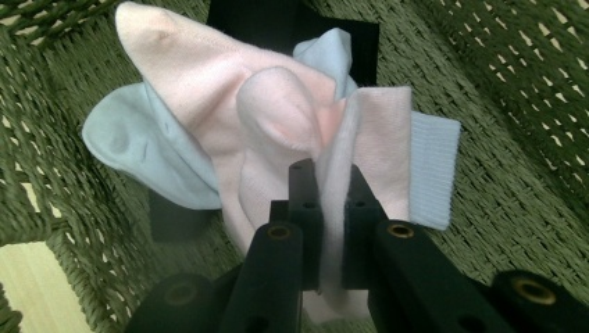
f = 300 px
The estimated depth of point x=545, y=63 from the camera is 16.0 centimetres.
Depth comparison of point x=239, y=61 and point x=104, y=179: the farther is point x=104, y=179.
The image puts point x=267, y=307 at a depth of 5.0 centimetres.
In terms of distance to the camera, between point x=336, y=269 and point x=524, y=254 the larger belongs to point x=524, y=254.
The actual distance between point x=239, y=61 and point x=493, y=104 is close to 17.0 centimetres.
Point x=104, y=179 and point x=524, y=254 are 27.4 centimetres apart.
